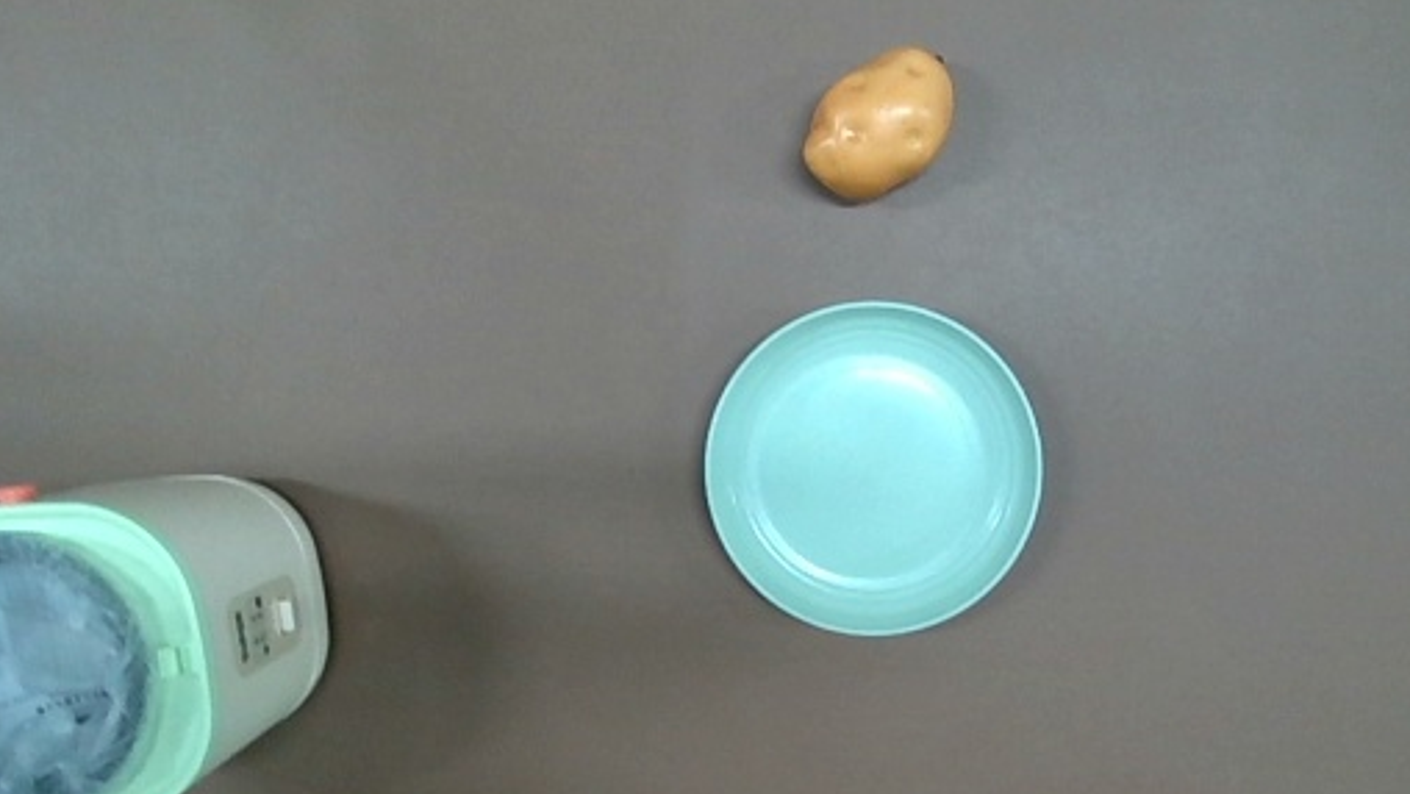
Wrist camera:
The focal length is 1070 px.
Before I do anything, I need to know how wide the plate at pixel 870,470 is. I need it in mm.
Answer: Around 200 millimeters across.
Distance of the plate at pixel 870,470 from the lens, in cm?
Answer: Its depth is about 64.7 centimeters.
